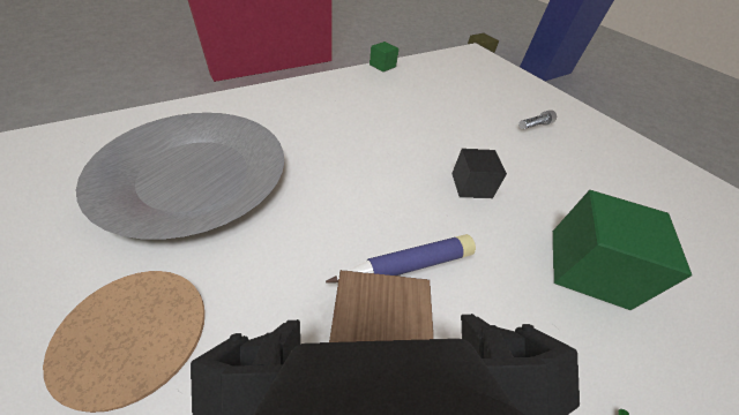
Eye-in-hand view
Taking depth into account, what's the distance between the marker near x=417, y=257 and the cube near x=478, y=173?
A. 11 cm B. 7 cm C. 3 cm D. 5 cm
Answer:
A. 11 cm
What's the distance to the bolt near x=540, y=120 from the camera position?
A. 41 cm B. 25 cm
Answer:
A. 41 cm
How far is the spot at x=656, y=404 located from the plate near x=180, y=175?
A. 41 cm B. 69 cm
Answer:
A. 41 cm
